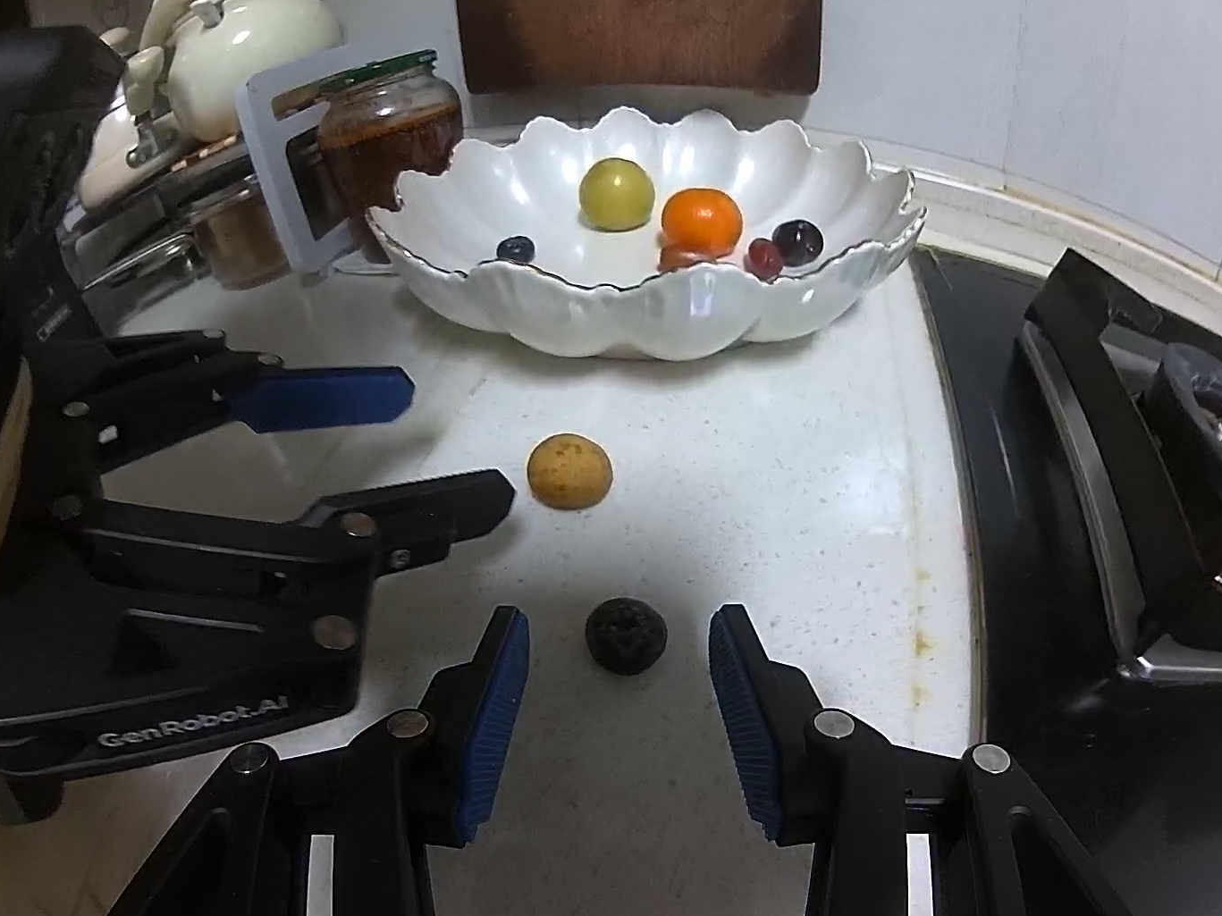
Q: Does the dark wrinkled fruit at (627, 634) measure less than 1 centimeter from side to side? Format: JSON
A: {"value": false}
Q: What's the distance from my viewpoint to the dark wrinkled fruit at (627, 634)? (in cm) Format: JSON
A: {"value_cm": 14.2}
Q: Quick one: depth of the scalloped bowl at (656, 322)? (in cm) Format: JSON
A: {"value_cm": 18.2}
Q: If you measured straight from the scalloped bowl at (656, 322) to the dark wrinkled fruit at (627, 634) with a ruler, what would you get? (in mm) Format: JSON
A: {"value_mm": 103}
